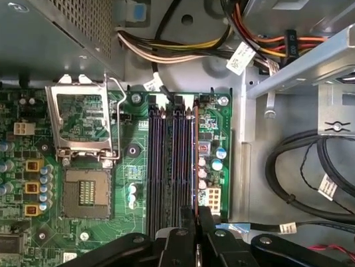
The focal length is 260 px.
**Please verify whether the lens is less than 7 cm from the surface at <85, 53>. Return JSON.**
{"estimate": false}

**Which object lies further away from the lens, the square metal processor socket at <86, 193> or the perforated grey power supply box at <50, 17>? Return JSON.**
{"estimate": "square metal processor socket"}

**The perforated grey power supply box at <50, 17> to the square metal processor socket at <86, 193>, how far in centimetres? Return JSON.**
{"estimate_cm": 15.4}

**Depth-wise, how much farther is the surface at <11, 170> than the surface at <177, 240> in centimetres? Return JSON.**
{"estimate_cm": 11.3}

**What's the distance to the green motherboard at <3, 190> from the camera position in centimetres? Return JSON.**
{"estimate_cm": 21.4}

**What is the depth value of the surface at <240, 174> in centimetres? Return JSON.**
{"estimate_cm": 22.9}

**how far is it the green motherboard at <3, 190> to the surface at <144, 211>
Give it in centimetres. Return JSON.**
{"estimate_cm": 11.7}

